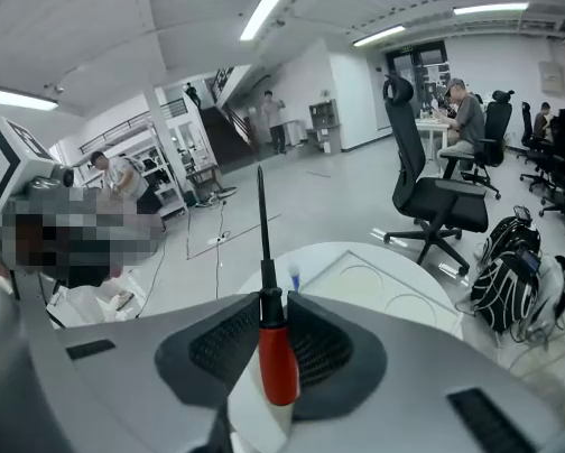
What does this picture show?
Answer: A gripper holds a screwdriver in a bright, open workspace with office chairs and people in the background.
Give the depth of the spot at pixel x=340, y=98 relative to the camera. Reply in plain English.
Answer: Seen from the camera, the spot at pixel x=340, y=98 lies at a depth of 2.98 meters.
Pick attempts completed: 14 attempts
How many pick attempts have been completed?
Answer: 14 attempts
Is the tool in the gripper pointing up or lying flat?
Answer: Pointing up
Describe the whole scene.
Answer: A gripper in the foreground holds a screwdriver with a red and black handle, in front of a round white table. Behind it is a bright room with a pale floor, black office chairs and several people sitting or standing. There is a staircase at the back, bags on the floor at the right, and a pixelated area at the left.
